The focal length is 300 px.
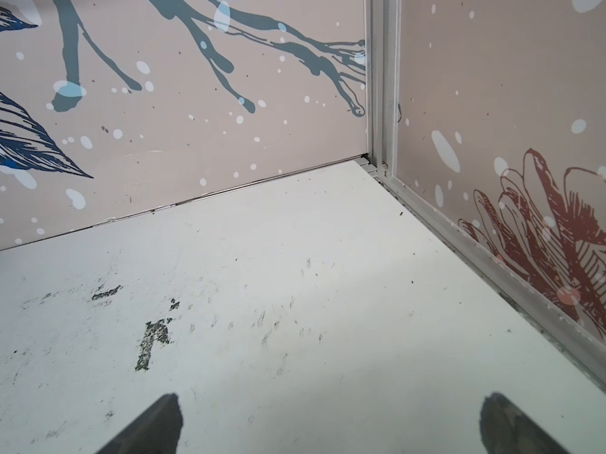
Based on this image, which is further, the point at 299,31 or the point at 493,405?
the point at 299,31

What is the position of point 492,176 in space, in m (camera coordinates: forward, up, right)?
(0.314, 0.051, 0.206)

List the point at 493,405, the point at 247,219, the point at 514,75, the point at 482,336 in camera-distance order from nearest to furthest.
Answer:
the point at 493,405 < the point at 482,336 < the point at 514,75 < the point at 247,219

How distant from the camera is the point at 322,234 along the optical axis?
346 mm

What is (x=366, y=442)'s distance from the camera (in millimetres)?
178

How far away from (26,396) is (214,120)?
0.34 m

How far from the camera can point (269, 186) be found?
0.46 meters

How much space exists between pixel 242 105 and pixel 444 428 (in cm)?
43.0

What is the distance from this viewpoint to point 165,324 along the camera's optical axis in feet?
0.91

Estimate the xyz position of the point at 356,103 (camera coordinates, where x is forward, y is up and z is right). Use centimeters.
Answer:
(49.0, 18.5, 8.8)

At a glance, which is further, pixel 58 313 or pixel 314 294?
pixel 58 313

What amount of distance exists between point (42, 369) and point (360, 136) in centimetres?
46.9

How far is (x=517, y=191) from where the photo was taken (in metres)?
0.29

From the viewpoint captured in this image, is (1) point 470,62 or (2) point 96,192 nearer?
(1) point 470,62

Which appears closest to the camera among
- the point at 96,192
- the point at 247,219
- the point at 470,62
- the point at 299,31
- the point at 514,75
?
the point at 514,75

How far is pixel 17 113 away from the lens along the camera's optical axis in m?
0.40

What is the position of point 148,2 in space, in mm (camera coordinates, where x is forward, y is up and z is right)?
(378, 243, -176)

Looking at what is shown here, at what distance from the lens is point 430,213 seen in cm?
43.1

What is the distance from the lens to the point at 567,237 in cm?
24.7

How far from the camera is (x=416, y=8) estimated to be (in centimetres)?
36.4

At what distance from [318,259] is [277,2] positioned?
0.32 metres

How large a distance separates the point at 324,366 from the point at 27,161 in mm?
448

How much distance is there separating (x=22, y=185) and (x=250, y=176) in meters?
0.29
